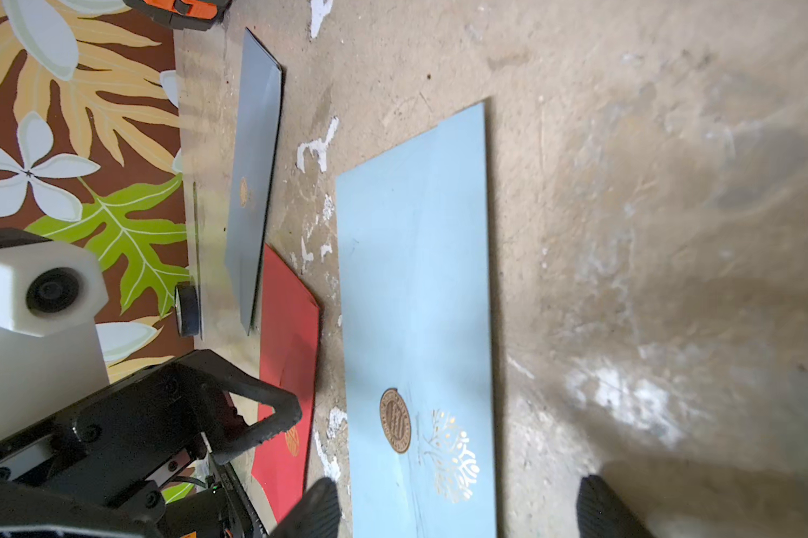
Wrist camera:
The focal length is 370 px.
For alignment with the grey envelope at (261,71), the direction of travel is left.
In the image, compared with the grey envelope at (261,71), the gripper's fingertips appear lower.
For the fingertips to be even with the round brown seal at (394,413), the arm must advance 6.2 centimetres.
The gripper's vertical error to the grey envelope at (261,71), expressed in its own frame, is 10.3 centimetres up.
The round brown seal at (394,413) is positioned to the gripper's left.
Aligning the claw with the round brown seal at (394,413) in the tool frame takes 2.9 centimetres left and 3.3 centimetres down.
